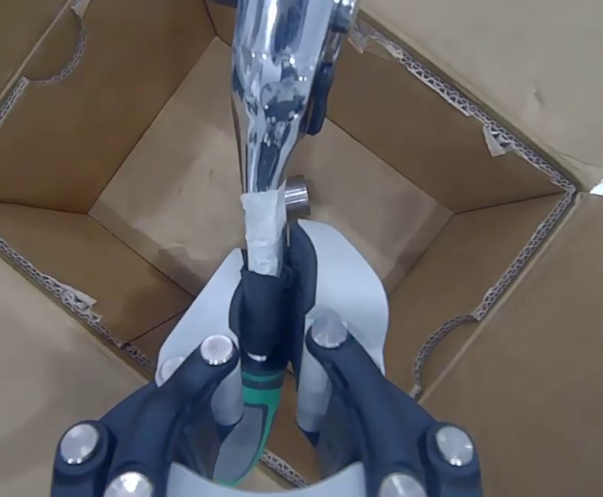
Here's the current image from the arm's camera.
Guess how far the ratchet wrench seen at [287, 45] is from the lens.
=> around 2.6in
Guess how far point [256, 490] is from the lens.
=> around 7.9in
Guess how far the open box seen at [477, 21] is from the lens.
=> around 7.2in
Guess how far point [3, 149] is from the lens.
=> around 8.7in
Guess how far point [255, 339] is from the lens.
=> around 4.5in
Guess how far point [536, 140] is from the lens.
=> around 7.7in
